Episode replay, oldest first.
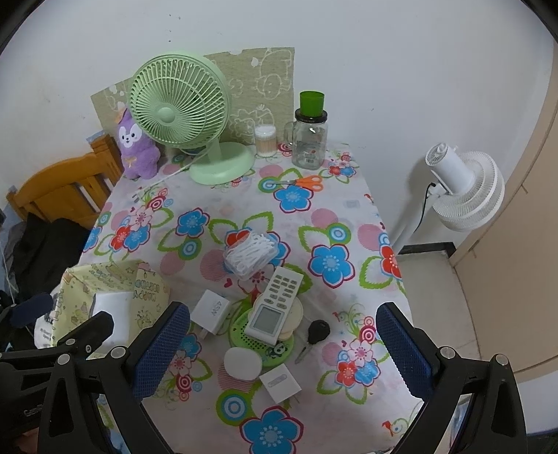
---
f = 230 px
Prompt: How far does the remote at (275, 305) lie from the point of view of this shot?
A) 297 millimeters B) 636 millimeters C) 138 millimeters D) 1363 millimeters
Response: A

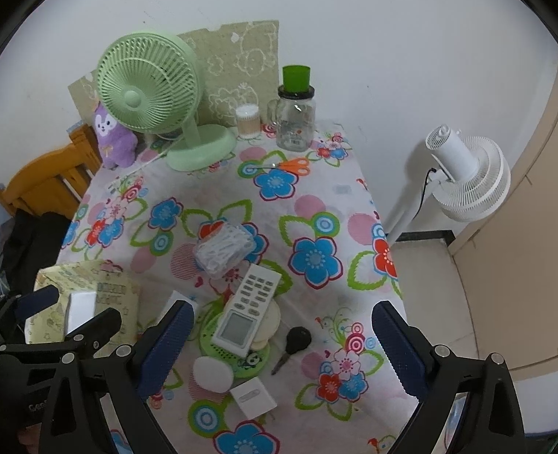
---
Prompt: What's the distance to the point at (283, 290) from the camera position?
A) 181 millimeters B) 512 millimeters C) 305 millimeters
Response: C

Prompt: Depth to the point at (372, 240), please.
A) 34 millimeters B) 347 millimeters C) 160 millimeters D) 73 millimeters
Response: B

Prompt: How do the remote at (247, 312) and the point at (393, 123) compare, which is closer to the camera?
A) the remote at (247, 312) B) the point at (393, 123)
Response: A

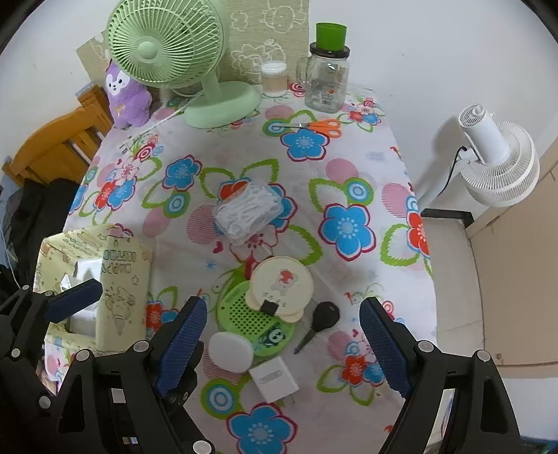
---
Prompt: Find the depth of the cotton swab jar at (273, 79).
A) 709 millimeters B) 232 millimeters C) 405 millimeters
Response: C

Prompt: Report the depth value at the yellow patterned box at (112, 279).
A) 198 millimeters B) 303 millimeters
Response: A

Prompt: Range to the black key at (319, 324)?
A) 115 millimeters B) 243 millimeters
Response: B

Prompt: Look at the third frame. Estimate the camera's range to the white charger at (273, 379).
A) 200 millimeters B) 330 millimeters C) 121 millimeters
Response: A

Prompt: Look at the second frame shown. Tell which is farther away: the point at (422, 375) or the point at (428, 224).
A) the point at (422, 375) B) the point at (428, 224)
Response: B

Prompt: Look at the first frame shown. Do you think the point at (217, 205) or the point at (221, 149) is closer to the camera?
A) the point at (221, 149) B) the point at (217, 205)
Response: B

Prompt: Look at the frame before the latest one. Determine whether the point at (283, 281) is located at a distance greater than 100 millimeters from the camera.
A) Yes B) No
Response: A

